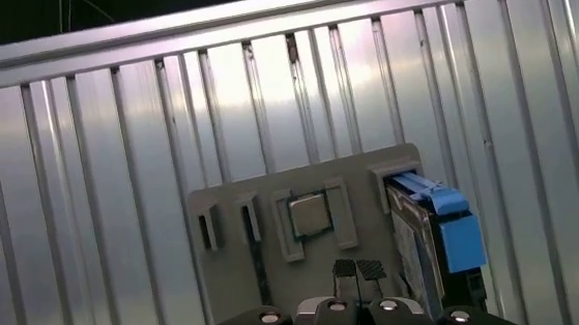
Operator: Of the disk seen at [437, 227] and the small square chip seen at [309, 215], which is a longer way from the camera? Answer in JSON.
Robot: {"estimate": "small square chip"}
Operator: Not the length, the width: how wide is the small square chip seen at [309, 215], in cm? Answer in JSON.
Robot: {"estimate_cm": 3.2}
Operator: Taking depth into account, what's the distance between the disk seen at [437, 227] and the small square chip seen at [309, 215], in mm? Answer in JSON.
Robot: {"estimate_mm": 157}
